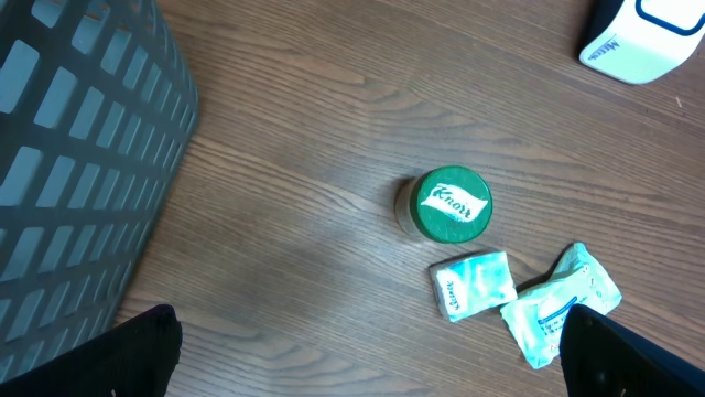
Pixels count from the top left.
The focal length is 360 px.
### What's the grasp width for the teal packet near column 474, row 282, in inches? Just the number.
2.1

### Looking at this picture, how long is the teal packet near column 474, row 282, in inches? Just the number.
3.0

### between the teal packet near column 474, row 282 and the grey plastic basket which is further from camera
teal packet

### Could you work out the distance between the grey plastic basket near column 99, row 94 and the green-lidded jar near column 444, row 200, in inches? Just the number.
9.4

